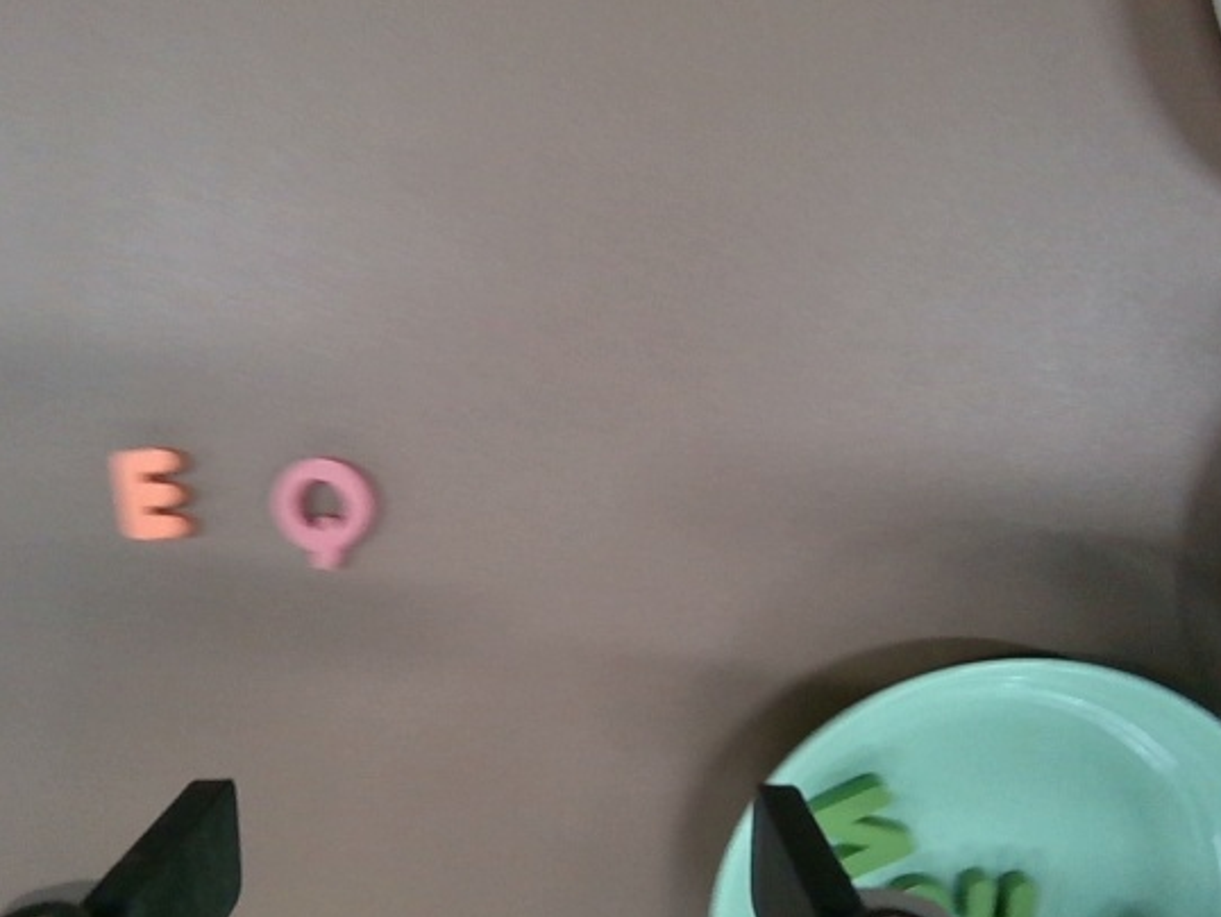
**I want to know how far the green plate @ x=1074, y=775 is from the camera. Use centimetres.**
30.8 cm

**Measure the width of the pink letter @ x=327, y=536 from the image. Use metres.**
0.034 m

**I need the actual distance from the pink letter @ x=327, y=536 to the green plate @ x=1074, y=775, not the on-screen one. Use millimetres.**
276 mm

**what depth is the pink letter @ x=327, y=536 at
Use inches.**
12.1 in

